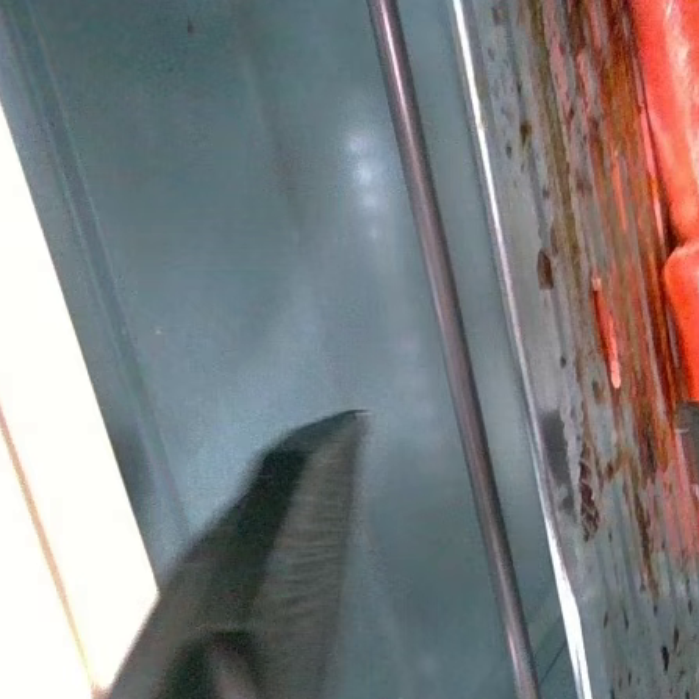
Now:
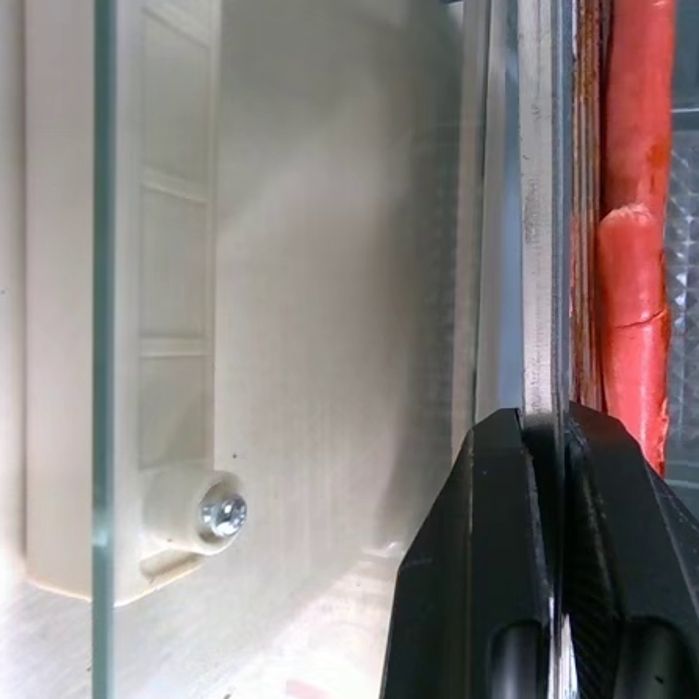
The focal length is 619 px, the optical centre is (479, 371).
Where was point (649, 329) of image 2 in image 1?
moved
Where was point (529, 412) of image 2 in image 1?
moved
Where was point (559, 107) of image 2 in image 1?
moved
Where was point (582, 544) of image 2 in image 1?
on the gripper
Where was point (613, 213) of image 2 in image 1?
moved
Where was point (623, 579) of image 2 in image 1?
on the gripper
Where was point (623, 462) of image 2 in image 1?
on the gripper
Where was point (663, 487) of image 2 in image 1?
on the gripper
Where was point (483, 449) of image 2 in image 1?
on the gripper
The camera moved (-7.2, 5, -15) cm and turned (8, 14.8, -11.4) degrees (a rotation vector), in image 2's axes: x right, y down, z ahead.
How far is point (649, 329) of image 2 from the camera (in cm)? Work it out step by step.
Same point in image 1: it moved, so can't triangulate
Estimated depth: about 12.3 cm
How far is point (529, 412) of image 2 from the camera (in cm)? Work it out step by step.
Same point in image 1: it moved, so can't triangulate
Estimated depth: about 8.1 cm
